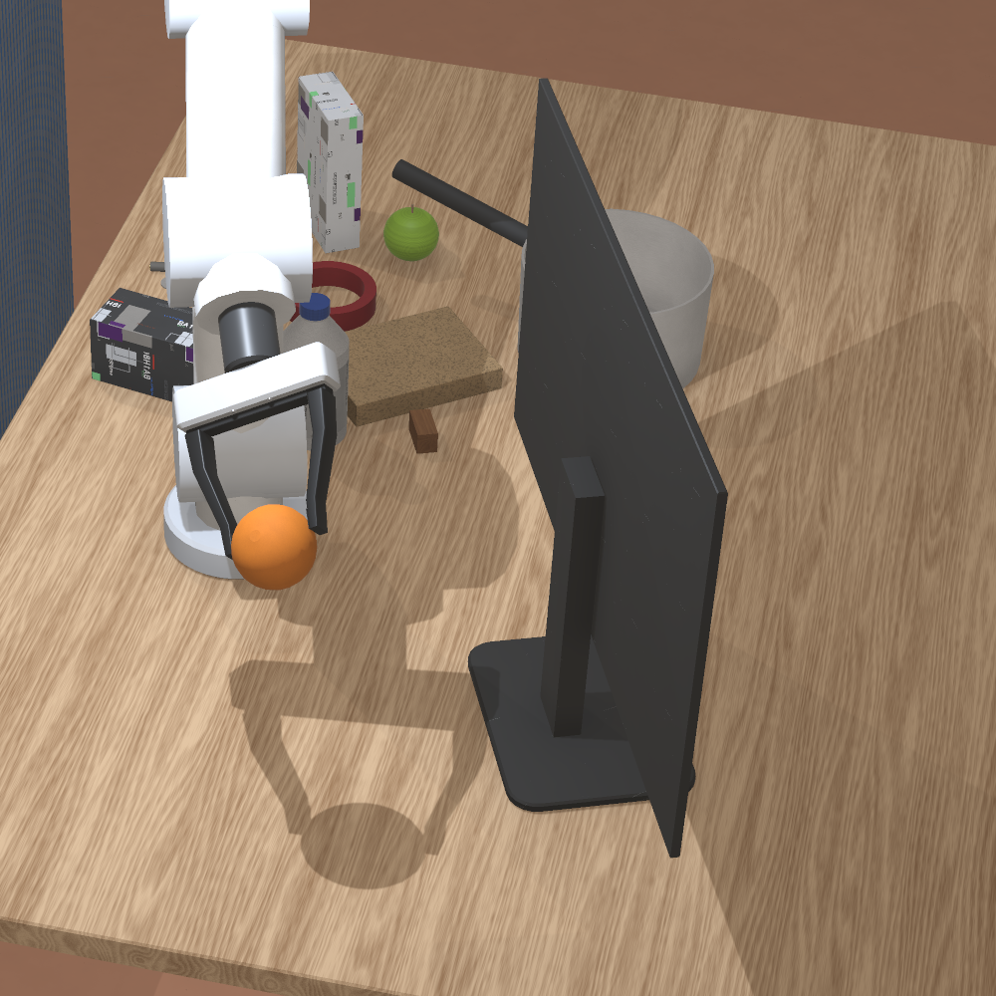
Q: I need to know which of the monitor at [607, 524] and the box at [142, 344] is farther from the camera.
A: the box
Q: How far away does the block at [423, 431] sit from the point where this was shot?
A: about 291 cm
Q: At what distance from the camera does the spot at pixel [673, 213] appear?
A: about 330 cm
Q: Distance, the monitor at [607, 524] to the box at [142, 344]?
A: about 70 cm
